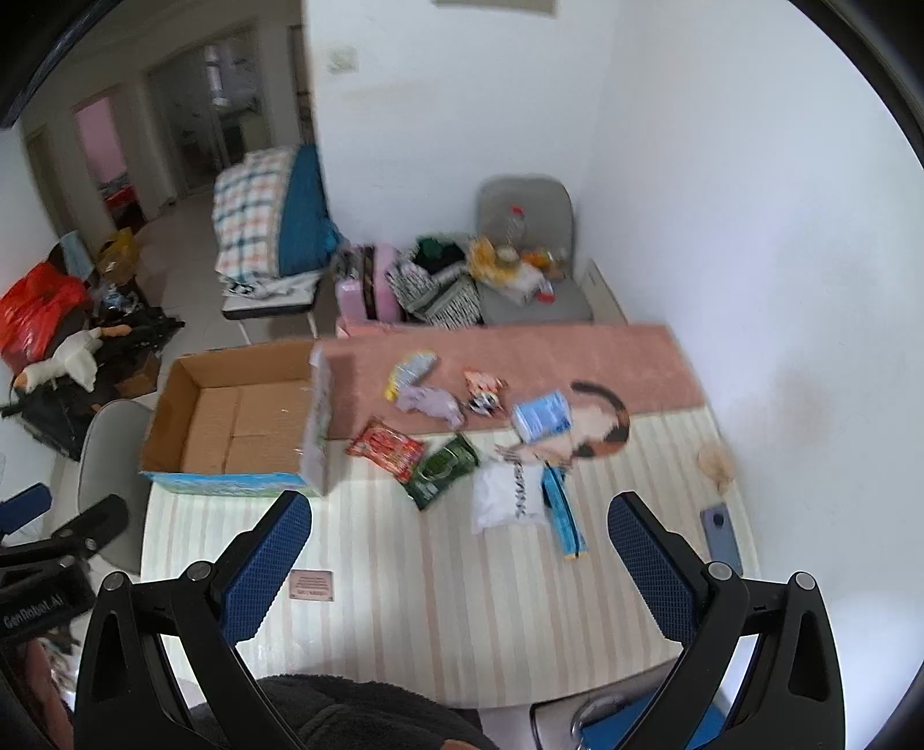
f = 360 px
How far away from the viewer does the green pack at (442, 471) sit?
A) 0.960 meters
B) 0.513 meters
B)
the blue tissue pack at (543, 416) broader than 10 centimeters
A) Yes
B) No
B)
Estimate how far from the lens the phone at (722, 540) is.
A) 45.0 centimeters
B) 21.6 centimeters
A)
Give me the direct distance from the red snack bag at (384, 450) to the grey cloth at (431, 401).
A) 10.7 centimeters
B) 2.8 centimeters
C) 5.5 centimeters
A)
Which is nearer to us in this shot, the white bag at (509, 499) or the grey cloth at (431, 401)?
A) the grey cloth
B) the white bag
B)
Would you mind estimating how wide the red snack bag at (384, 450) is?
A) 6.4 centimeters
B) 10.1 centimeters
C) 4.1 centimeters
A)
